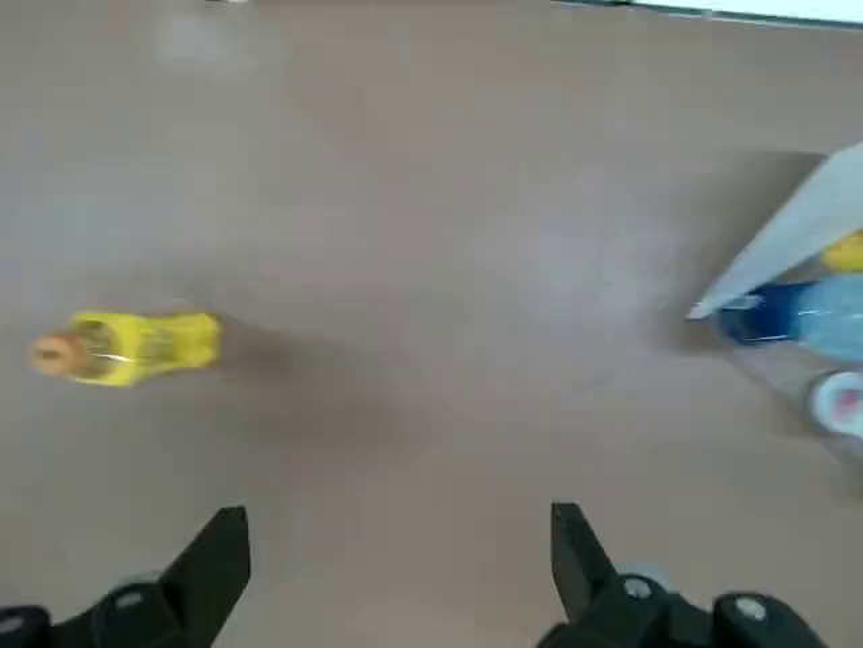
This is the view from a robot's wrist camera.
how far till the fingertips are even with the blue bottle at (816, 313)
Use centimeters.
26.5 cm along the approach axis.
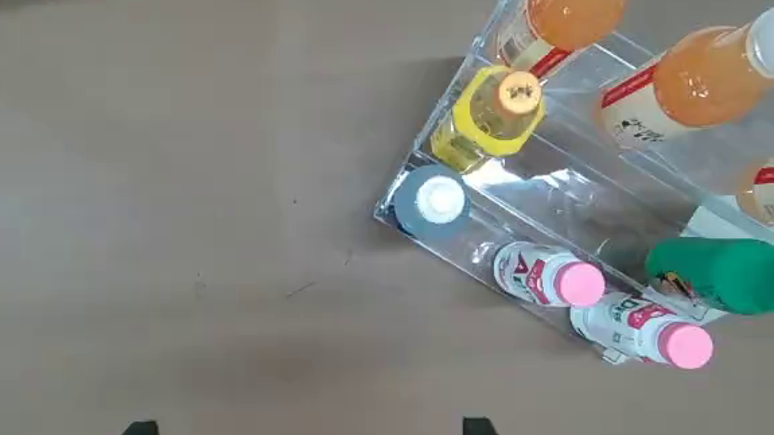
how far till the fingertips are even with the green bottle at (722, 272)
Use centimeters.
28.3 cm along the approach axis.
